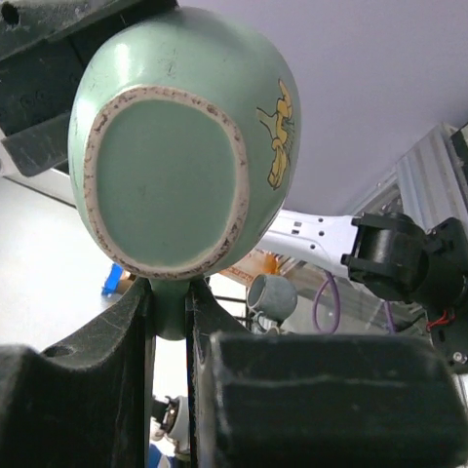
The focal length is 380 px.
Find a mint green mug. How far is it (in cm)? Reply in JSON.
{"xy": [185, 124], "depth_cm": 9.4}
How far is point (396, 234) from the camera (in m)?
0.41
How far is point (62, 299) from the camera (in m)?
2.21
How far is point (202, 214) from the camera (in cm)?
10.3
